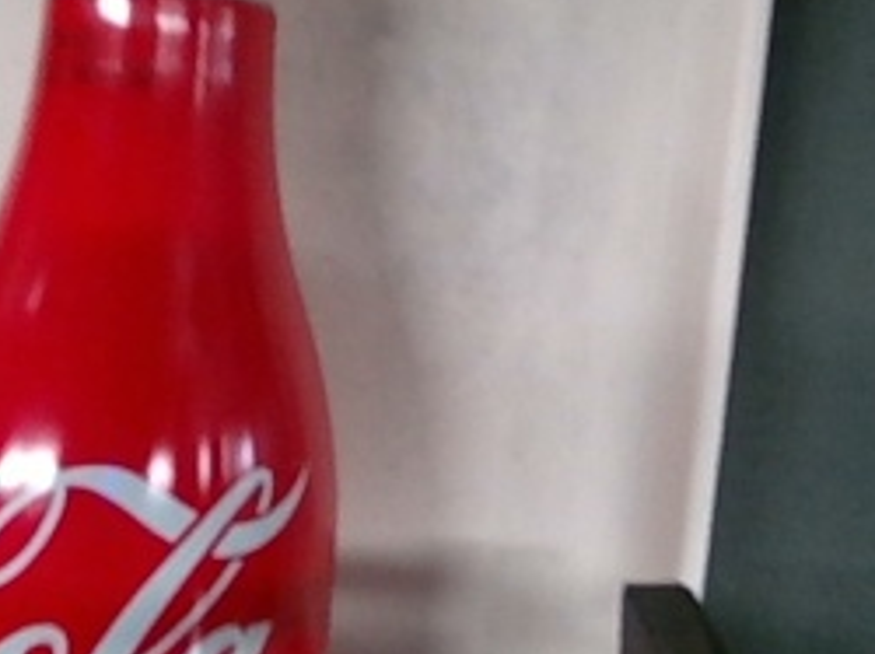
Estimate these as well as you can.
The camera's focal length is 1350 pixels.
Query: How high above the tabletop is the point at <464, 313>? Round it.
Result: 0 cm
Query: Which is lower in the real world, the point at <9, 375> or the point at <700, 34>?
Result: the point at <700, 34>
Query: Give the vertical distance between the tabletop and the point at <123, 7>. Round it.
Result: 5 cm
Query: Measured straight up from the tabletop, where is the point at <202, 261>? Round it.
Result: 5 cm
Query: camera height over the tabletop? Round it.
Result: 20 cm
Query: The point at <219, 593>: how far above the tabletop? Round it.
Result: 6 cm
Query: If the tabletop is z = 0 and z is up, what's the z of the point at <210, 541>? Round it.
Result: 6 cm
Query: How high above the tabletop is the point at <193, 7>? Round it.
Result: 4 cm
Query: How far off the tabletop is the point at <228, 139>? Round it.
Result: 4 cm
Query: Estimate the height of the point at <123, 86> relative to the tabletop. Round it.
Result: 5 cm
